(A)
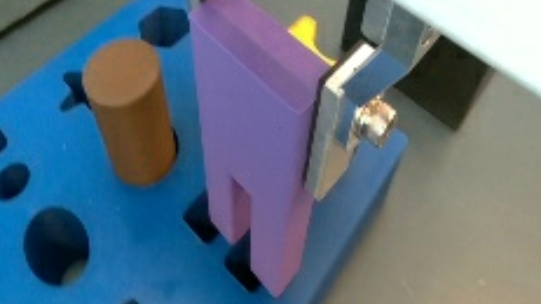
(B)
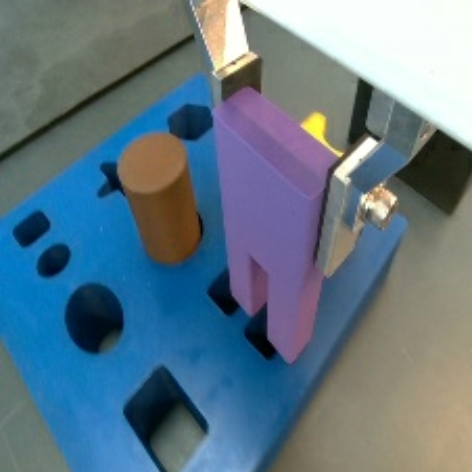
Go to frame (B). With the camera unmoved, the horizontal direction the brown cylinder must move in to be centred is right.
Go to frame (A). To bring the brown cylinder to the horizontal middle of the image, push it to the right.
